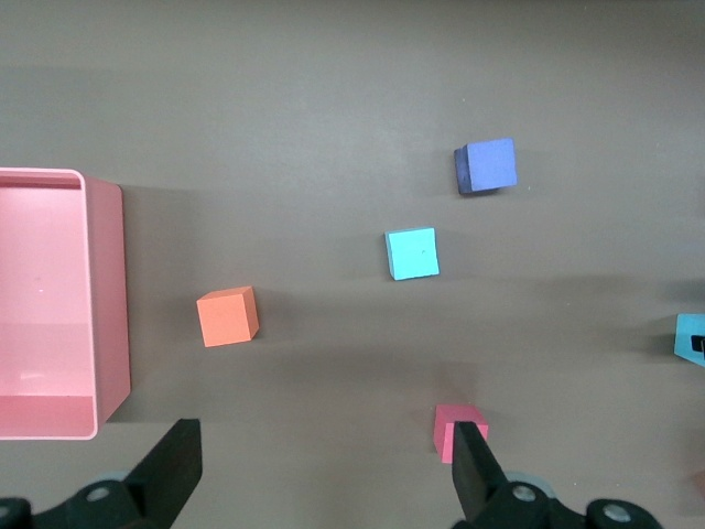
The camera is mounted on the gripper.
the depth at the bin at [106, 319]? (Unit: millimeters) Answer: 533 mm
Report the point-to-point distance between pixel [596, 50] and pixel [65, 104]. (Unit: millimeters) Answer: 717 mm
Tell me the distance from the camera to pixel [596, 50]. (Unit: millimeters) Answer: 575 mm
